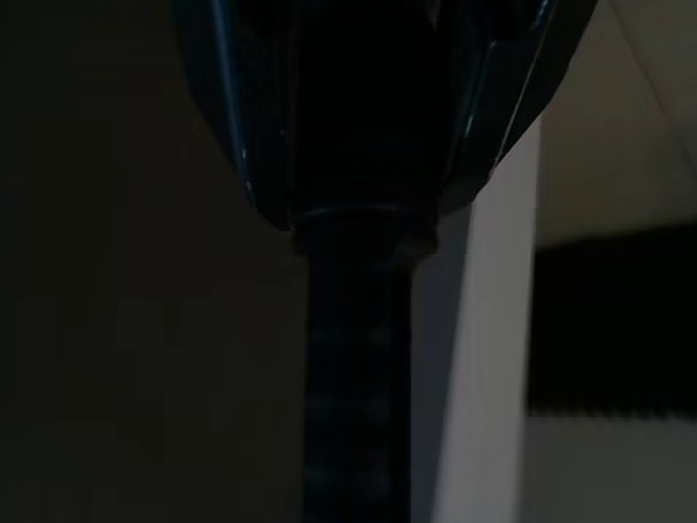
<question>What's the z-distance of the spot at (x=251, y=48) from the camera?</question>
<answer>Looking through the camera, the spot at (x=251, y=48) is about 0.066 m away.</answer>
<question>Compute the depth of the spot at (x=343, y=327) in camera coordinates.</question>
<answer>The distance from the camera to the spot at (x=343, y=327) is 0.074 m.</answer>
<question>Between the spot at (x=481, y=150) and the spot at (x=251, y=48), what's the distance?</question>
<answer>The distance separating the spot at (x=481, y=150) and the spot at (x=251, y=48) is roughly 0.037 m.</answer>
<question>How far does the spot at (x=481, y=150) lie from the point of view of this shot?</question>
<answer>As far as I can tell, the spot at (x=481, y=150) is 0.087 m from the camera.</answer>
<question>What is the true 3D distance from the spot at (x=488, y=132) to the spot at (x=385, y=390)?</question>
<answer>A straight line from the spot at (x=488, y=132) to the spot at (x=385, y=390) would be 0.039 m long.</answer>
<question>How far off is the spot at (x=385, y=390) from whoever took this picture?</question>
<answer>In this image, the depth of the spot at (x=385, y=390) is roughly 0.072 m.</answer>
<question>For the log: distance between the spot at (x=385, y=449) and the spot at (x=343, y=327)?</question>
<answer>Measured point to point, the spot at (x=385, y=449) and the spot at (x=343, y=327) are 0.016 m apart.</answer>
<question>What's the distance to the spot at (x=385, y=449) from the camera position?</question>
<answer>As far as I can tell, the spot at (x=385, y=449) is 0.071 m from the camera.</answer>
